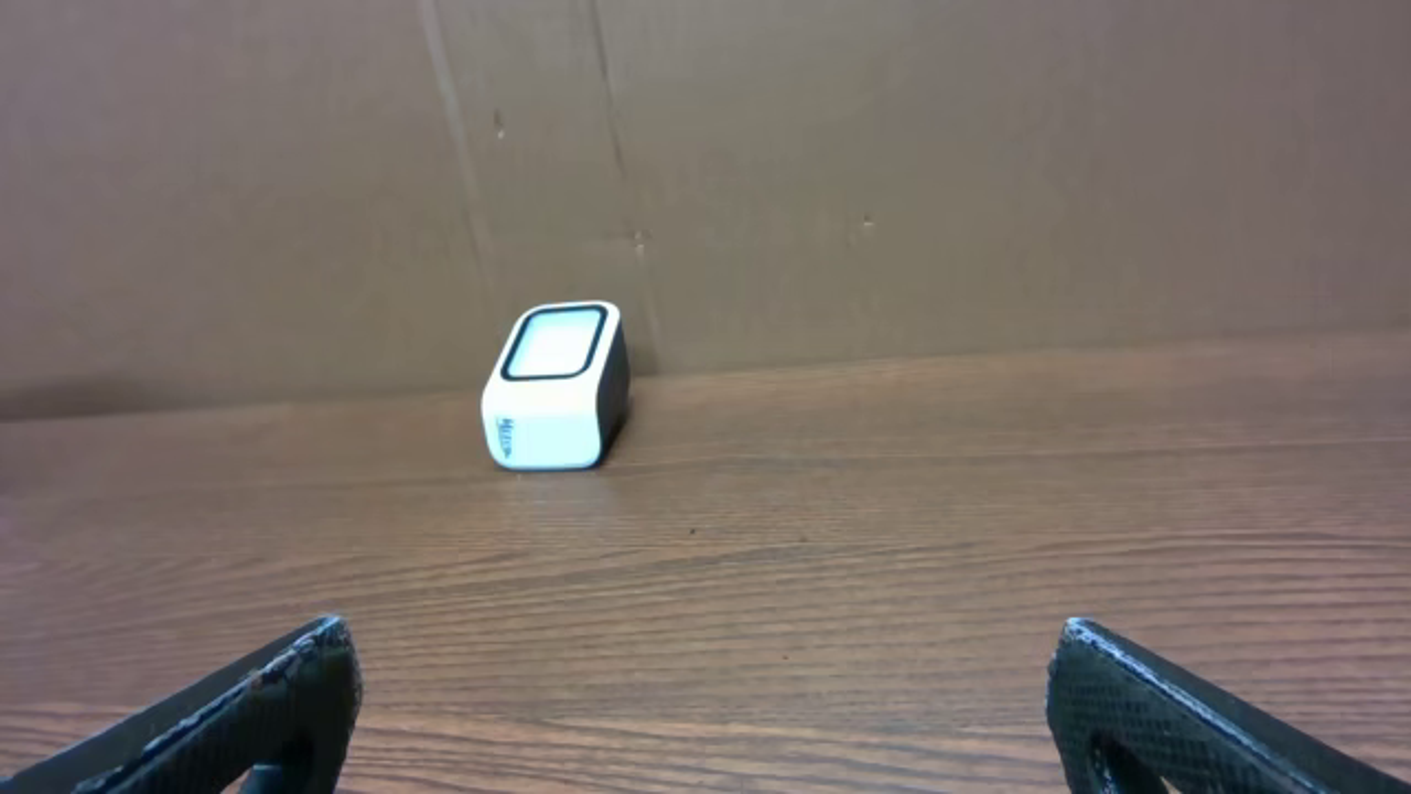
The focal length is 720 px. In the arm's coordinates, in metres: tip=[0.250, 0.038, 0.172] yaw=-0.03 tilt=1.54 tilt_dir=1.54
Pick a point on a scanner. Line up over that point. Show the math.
Scanner: at (556, 384)
Going straight down, the gripper lands: below the image
Offset right in the image ~ -0.125 m
Offset up in the image ~ 0.395 m
Image right, in the arm's axes = (cos(yaw), sin(yaw)) = (cos(-0.03), sin(-0.03)) = (1.000, -0.030)
Image up, in the arm's axes = (-sin(yaw), cos(yaw)) = (0.030, 1.000)
Move = offset right * image right + offset up * image up = -0.125 * (1.000, -0.030) + 0.395 * (0.030, 1.000) = (-0.113, 0.399) m
New position = tip + move = (0.250, 0.038) + (-0.113, 0.399) = (0.137, 0.437) m
Length of the move = sqrt((-0.113)**2 + 0.399**2) = 0.415 m
Already lined up (within 0.02 m)? 0.415 >= 0.02, so no
